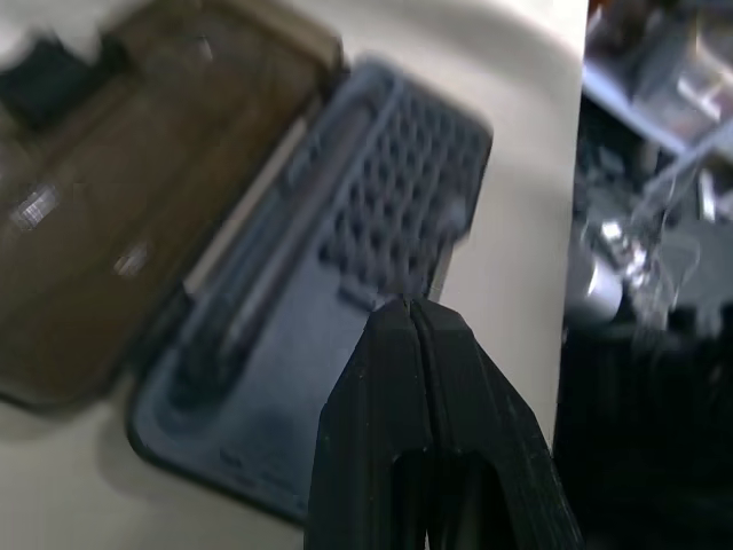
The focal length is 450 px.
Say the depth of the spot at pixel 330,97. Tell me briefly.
That's 20.9 centimetres.

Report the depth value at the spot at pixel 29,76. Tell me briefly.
It's about 15.8 centimetres away.

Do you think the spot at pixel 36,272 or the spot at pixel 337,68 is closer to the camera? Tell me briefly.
I'd say the spot at pixel 36,272.

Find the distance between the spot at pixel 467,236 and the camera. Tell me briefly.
It's about 21.0 centimetres away.

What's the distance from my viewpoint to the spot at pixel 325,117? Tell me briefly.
Estimated at 20.0 centimetres.

